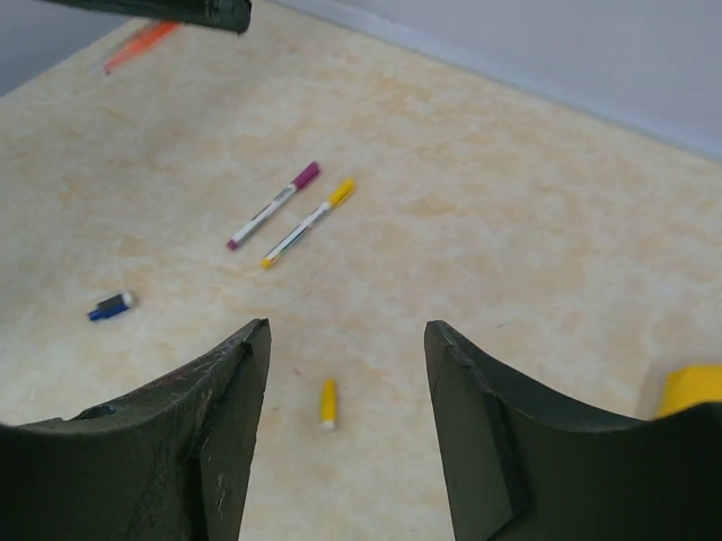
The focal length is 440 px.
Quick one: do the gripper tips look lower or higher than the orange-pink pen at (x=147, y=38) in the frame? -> Lower
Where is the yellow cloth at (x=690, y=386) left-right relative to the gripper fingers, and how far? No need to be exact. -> Right by 10 in
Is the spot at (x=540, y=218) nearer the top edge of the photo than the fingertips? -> Yes
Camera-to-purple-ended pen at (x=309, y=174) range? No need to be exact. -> 19 in
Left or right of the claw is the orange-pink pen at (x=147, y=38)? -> Left
